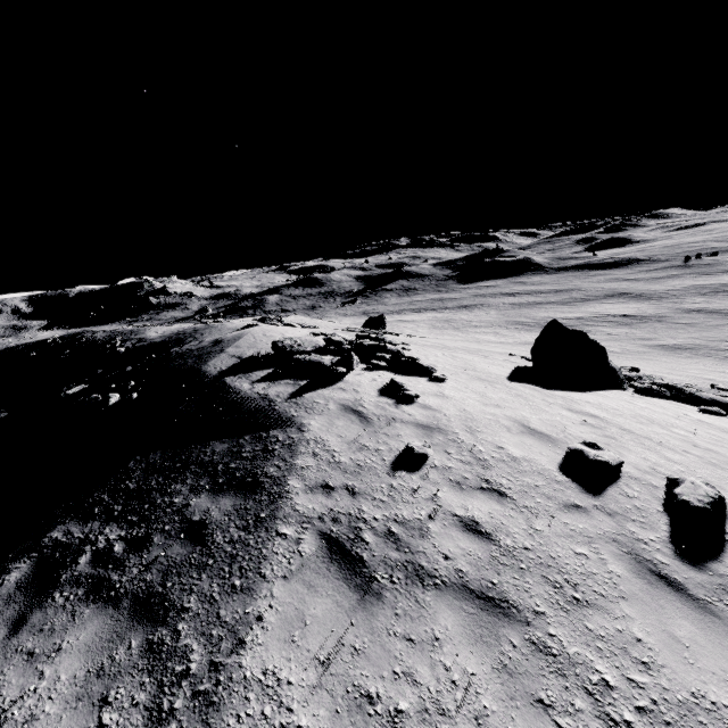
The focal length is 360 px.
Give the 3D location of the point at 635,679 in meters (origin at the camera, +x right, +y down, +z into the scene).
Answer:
(2.73, 3.18, 3.67)

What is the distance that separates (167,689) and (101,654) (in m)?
1.00

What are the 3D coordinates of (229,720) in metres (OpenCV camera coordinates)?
(-1.17, 3.11, 3.17)

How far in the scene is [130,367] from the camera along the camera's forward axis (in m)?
17.4

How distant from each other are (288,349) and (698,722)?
10919 millimetres

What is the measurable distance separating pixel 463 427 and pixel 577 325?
47.3 meters

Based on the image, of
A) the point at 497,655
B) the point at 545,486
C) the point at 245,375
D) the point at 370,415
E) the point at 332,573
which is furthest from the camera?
the point at 245,375

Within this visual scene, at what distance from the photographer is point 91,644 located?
13.2 feet

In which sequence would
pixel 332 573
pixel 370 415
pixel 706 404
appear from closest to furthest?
1. pixel 332 573
2. pixel 370 415
3. pixel 706 404

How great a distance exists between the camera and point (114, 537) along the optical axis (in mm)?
5621

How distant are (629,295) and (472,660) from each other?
81.3 metres

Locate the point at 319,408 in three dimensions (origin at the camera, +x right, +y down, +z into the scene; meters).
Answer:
(-1.06, 1.06, 8.59)

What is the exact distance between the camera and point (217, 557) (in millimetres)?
4898

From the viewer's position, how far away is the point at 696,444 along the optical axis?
29.6ft

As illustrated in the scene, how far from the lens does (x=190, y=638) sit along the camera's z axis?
12.9 feet

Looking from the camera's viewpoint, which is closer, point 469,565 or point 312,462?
point 469,565

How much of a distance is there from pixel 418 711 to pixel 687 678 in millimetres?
2833

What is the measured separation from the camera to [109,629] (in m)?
4.16

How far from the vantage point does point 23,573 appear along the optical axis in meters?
5.08

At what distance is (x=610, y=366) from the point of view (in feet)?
48.3

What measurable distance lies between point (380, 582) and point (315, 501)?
1.66 metres

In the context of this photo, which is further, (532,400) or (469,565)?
(532,400)

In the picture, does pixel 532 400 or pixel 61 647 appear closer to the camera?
pixel 61 647
